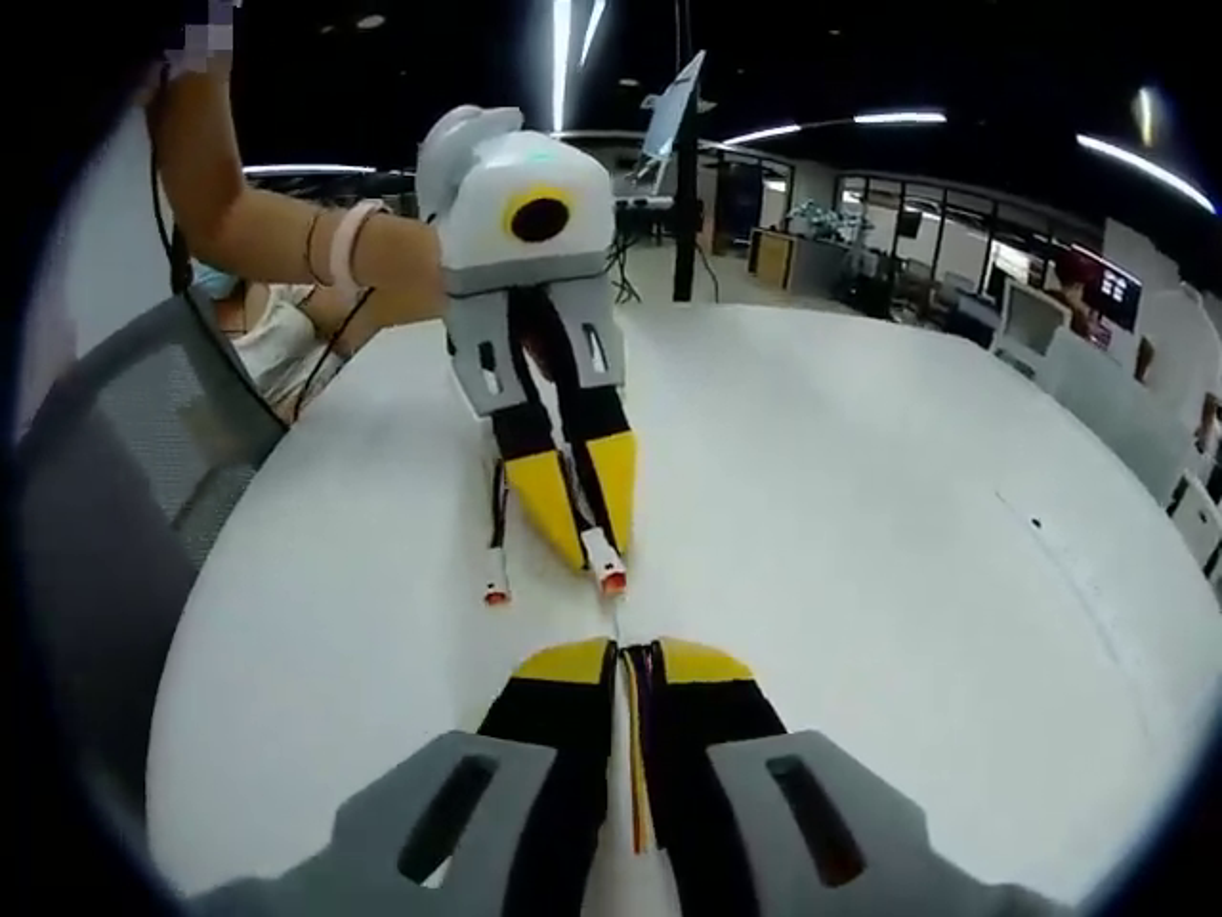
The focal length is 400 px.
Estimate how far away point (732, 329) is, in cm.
47.3
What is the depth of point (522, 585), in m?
0.169
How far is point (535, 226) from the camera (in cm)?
13.5
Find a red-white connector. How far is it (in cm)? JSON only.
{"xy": [608, 572], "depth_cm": 15.5}
